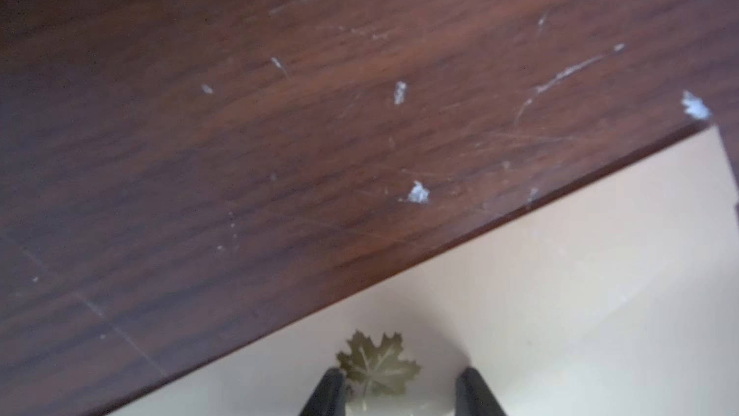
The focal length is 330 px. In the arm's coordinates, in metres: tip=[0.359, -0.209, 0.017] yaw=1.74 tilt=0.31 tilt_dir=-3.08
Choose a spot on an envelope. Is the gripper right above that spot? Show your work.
Envelope: at (597, 304)
Where the gripper would land: (396, 358)
Gap right in the picture ≈ 0.056 m
Gap up in the picture ≈ 0.017 m
Picture right, in the arm's axes = (cos(yaw), sin(yaw)) = (cos(1.74), sin(1.74)) = (-0.168, 0.986)
Picture up, in the arm's axes = (-sin(yaw), cos(yaw)) = (-0.986, -0.168)
Move = gap right × picture right + gap up × picture up = 0.056 × (-0.168, 0.986) + 0.017 × (-0.986, -0.168) = (-0.026, 0.052) m
Target = tip + move = (0.359, -0.209) + (-0.026, 0.052) = (0.333, -0.157) m
Distance to move = √((-0.026)² + 0.052²) = 0.058 m
Lined up (within 0.02 m)? 0.058 ≥ 0.02, so no
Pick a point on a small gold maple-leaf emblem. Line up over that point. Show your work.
Small gold maple-leaf emblem: at (378, 374)
Where the gripper would land: (396, 358)
Gap right in the picture ≈ -0.005 m
Gap up in the picture ≈ -0.002 m
Picture right, in the arm's axes = (cos(yaw), sin(yaw)) = (cos(1.74), sin(1.74)) = (-0.168, 0.986)
Picture up, in the arm's axes = (-sin(yaw), cos(yaw)) = (-0.986, -0.168)
Move = gap right × picture right + gap up × picture up = -0.005 × (-0.168, 0.986) + (-0.002) × (-0.986, -0.168) = (0.003, -0.005) m
Target = tip + move = (0.359, -0.209) + (0.003, -0.005) = (0.362, -0.214) m
Distance to move = √(0.003² + (-0.005)²) = 0.006 m
Lined up before moving (within 0.02 m)? 0.006 < 0.02, so yes
